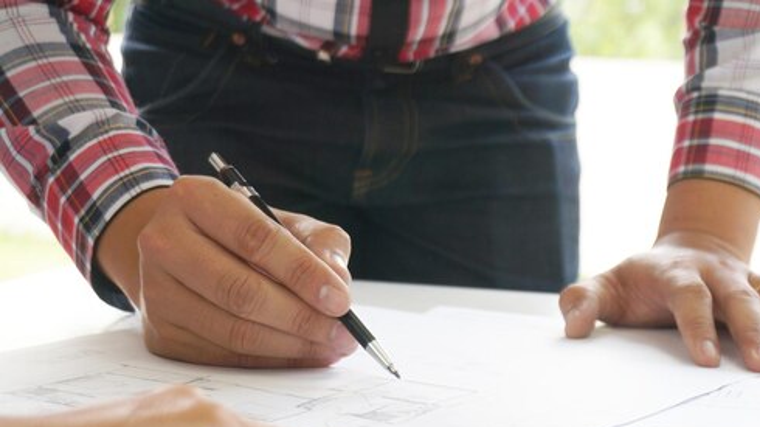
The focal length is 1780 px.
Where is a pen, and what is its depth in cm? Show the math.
Pixel: (264, 207)
Edges: (213, 152), (399, 378)
Size in the image = √((399 - 213)² + (378 - 152)²) = 293 px
Physical size ≈ 13.2 cm
Distance from the camera = focal length × physical size / size in the image = 1780 × 13.2 / 293 = 80.2 cm
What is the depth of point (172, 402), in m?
0.62
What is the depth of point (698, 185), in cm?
98.3
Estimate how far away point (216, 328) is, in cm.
80.8
